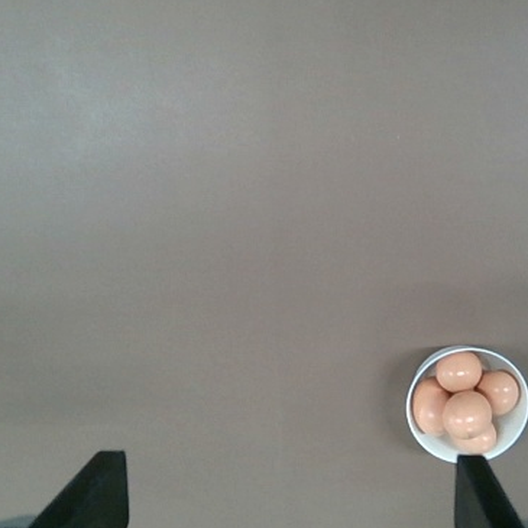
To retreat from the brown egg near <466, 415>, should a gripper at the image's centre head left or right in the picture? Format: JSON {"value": "left"}
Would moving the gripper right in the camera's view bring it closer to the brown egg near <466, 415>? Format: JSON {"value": "yes"}
